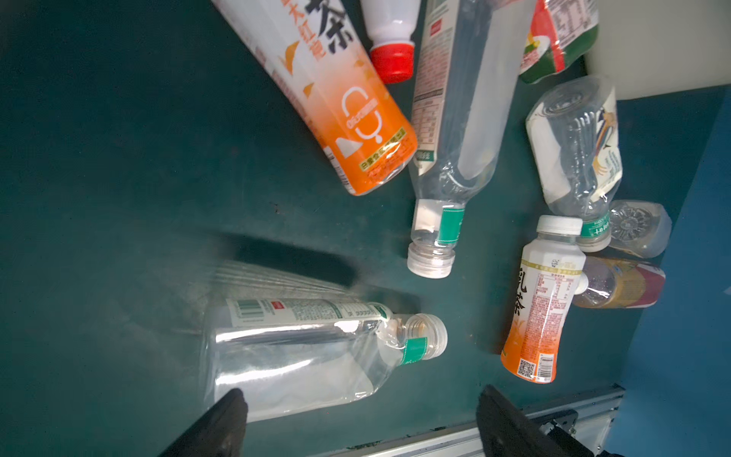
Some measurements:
From the wrist camera's point of view, how high or low is the orange-and-white bottle @ [300, 39] relative to the gripper's aim? Measure in millimeters. up: 117 millimeters
Would the hand remain short of the orange-and-white bottle @ [300, 39] following a 63 millimeters forward move along its axis? (yes/no) yes
need to line the fingers up with the orange-and-white bottle @ [300, 39], which way, left or right? left
